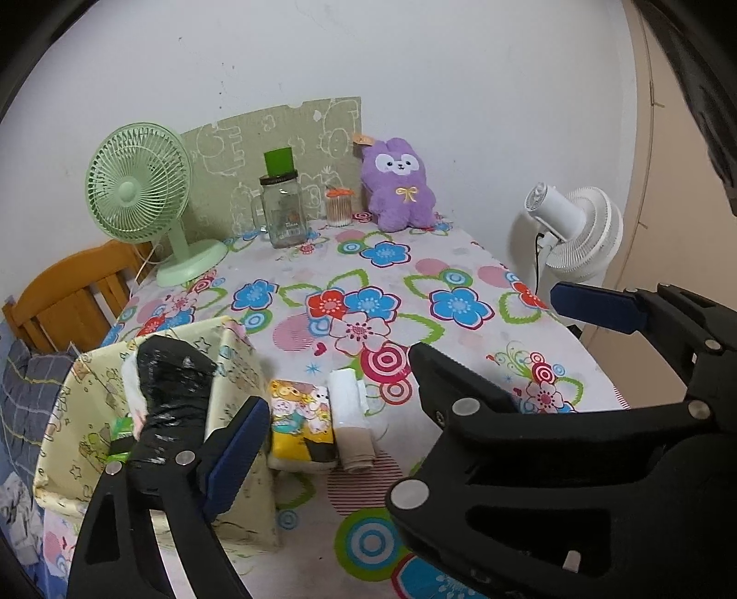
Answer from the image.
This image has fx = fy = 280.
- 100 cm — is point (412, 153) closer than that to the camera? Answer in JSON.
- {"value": true}
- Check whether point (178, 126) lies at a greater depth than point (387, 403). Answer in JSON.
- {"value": true}
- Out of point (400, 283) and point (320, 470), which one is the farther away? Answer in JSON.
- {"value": "point (400, 283)"}
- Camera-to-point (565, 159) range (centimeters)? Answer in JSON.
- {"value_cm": 62.7}
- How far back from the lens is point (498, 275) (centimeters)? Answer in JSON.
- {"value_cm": 39.5}
